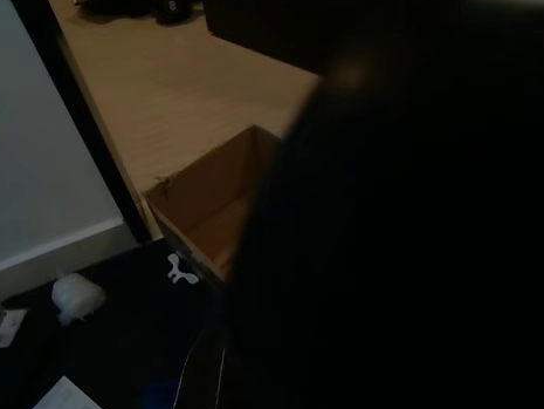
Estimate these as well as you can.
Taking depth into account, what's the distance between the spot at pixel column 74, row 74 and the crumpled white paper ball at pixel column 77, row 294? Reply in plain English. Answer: The real-world distance between the spot at pixel column 74, row 74 and the crumpled white paper ball at pixel column 77, row 294 is approximately 15.9 in.
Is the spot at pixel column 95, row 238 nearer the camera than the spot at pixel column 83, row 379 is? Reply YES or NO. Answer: NO.
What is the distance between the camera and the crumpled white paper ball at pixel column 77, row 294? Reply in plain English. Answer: Seen from the camera, the crumpled white paper ball at pixel column 77, row 294 lies at a depth of 34.8 in.
